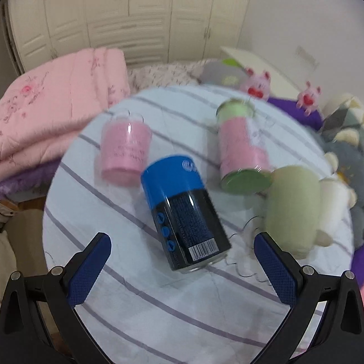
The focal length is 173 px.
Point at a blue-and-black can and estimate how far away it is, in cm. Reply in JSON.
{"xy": [185, 212], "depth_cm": 14.7}
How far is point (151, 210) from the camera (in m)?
0.17
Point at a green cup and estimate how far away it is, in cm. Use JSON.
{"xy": [292, 210], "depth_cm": 16.0}
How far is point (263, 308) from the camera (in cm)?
15.5
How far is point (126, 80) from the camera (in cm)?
78.8
